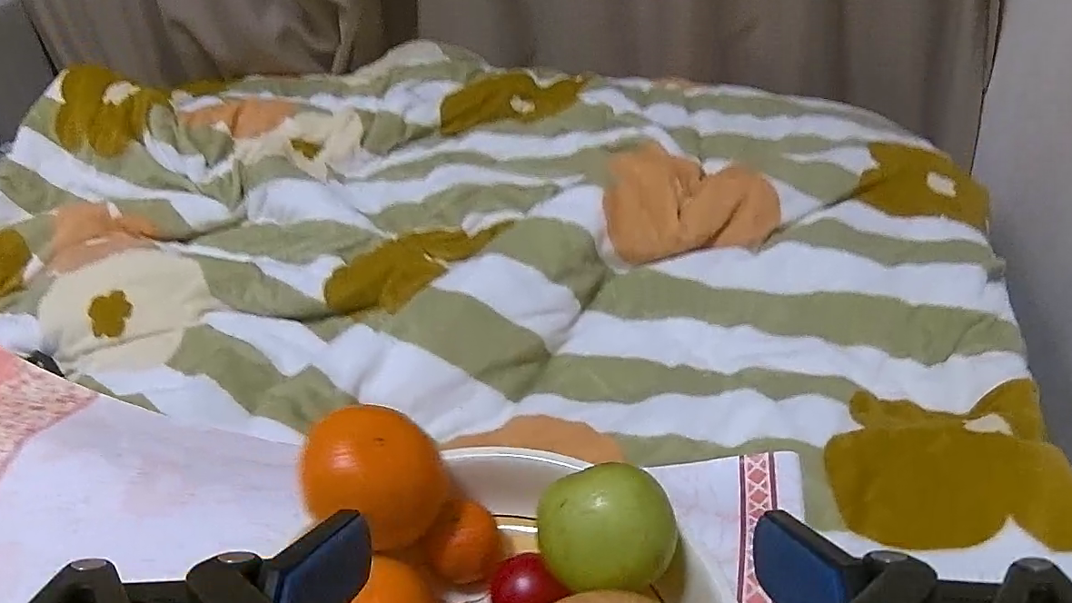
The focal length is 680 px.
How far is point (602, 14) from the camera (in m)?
1.185
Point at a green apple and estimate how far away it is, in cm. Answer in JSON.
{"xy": [605, 523], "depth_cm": 23.3}
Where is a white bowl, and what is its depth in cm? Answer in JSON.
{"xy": [504, 479], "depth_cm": 29.2}
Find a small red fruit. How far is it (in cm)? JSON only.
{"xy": [520, 588], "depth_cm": 25.4}
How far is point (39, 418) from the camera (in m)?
0.385
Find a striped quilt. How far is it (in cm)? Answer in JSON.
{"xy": [580, 265], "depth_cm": 71.2}
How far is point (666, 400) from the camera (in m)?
0.574
